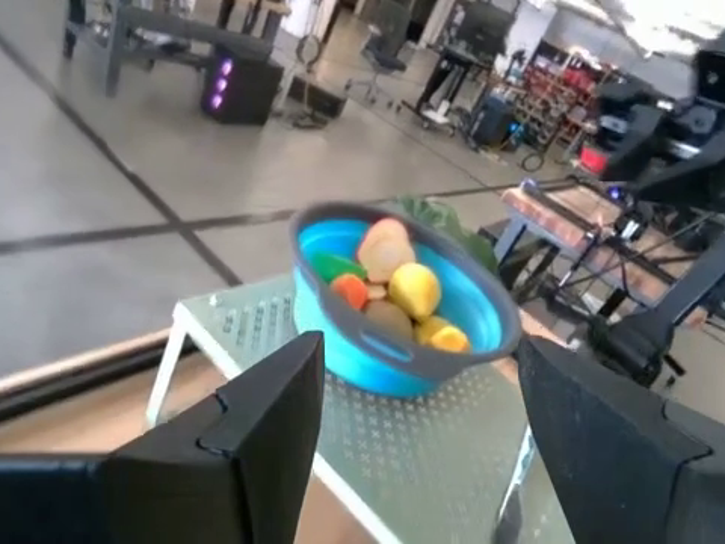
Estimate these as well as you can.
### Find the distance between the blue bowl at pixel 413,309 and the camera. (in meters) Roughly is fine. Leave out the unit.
0.39

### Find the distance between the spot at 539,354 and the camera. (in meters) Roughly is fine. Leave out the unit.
0.09

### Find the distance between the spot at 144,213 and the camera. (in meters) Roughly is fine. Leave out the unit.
2.25

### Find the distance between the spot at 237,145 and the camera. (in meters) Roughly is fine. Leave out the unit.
3.34

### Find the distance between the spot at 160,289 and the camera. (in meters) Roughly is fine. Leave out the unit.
1.88

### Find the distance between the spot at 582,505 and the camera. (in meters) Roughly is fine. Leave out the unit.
0.08

